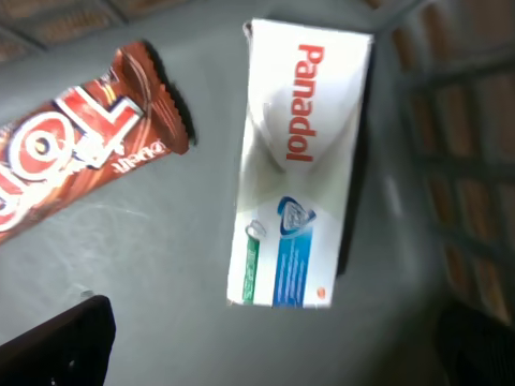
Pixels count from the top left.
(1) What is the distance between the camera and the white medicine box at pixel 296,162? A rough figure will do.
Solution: 146 mm
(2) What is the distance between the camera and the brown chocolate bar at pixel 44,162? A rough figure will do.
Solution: 147 mm
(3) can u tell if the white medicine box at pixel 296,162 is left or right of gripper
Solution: right
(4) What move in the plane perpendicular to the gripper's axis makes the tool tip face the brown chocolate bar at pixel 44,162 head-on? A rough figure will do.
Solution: left: 96 mm, up: 19 mm
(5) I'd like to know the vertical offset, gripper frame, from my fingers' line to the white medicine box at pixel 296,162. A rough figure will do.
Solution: up: 20 mm
